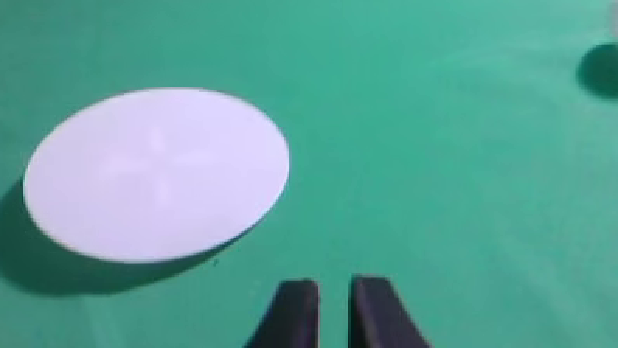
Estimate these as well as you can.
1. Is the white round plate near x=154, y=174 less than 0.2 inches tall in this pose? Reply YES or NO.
NO.
